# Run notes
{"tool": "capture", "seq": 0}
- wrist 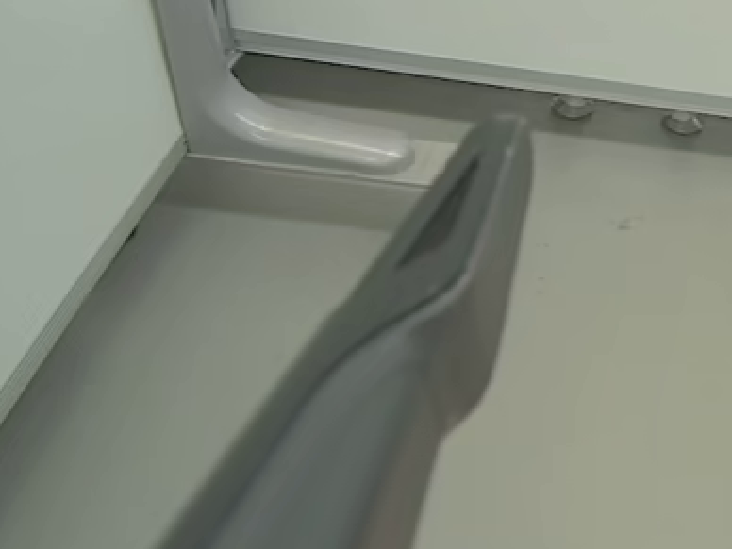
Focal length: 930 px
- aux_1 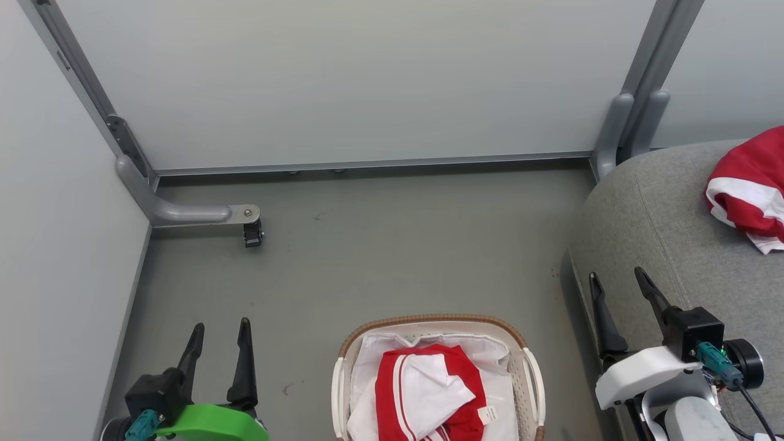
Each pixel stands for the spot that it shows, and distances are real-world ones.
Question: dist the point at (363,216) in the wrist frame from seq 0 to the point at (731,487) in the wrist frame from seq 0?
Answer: 314 mm

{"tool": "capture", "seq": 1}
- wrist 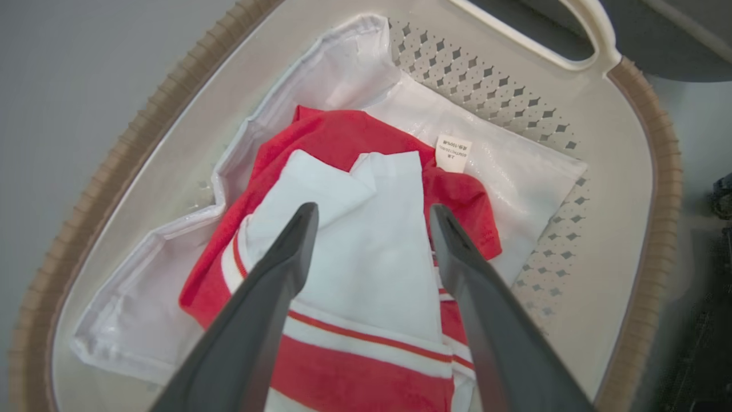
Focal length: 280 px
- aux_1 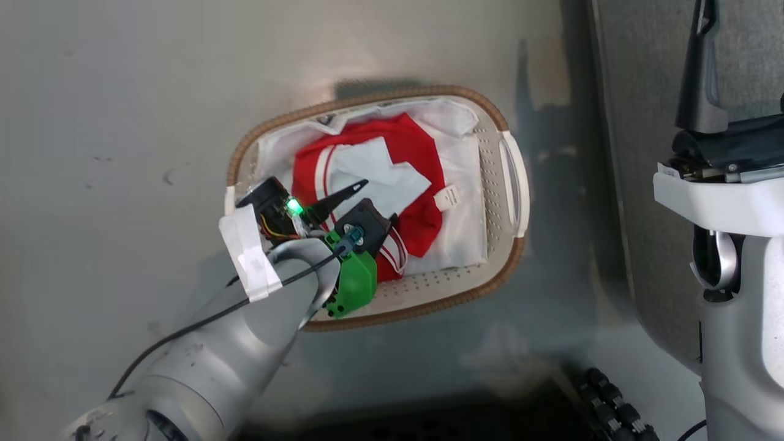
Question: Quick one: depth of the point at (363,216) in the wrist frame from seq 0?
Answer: 688 mm

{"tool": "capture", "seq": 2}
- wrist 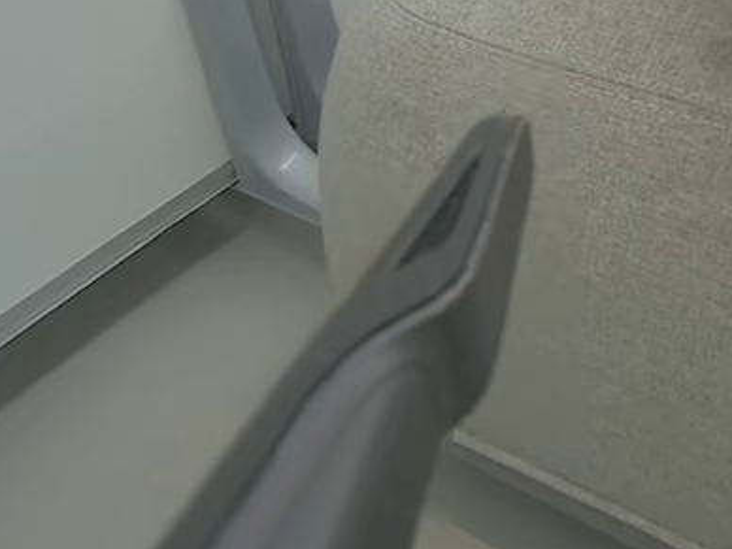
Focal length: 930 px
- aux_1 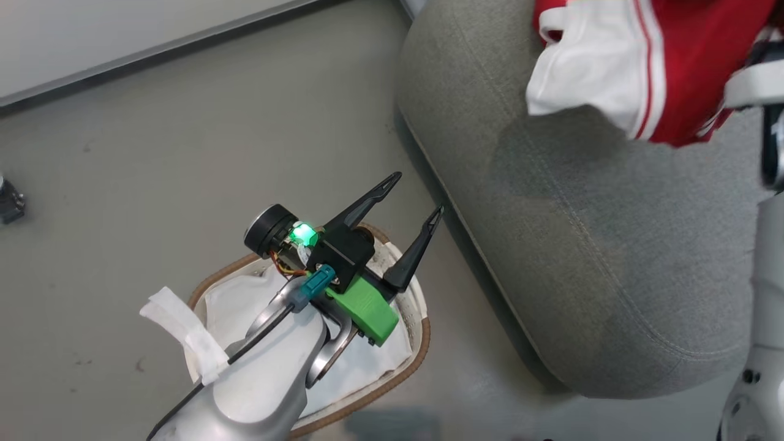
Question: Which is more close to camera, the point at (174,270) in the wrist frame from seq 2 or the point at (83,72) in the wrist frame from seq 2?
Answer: the point at (83,72) in the wrist frame from seq 2

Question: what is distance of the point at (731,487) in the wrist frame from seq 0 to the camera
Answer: 539 mm

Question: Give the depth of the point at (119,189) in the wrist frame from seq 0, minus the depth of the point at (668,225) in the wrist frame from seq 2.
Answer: 367 mm

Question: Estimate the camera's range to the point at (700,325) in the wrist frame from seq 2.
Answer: 321 mm

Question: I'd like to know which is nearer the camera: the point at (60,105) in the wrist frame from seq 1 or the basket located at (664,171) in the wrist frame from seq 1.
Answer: the basket located at (664,171) in the wrist frame from seq 1

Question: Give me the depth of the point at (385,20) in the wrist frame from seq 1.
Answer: 187 mm

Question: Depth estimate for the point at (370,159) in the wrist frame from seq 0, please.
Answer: 686 mm

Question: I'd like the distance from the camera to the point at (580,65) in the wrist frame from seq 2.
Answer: 325 mm

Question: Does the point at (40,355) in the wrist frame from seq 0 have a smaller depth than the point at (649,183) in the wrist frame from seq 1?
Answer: no

